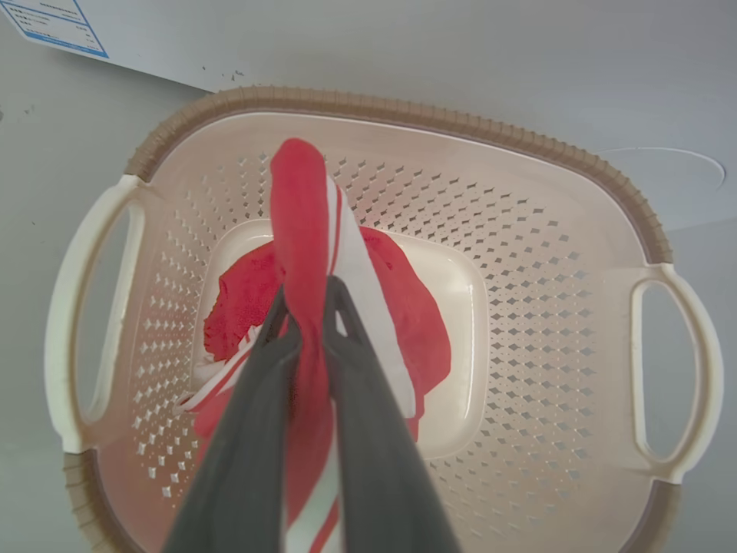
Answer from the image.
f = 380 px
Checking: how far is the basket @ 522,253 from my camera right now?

324 millimetres.

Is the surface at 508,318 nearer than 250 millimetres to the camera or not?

No.

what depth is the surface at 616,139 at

275 millimetres.

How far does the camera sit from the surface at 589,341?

285 millimetres.

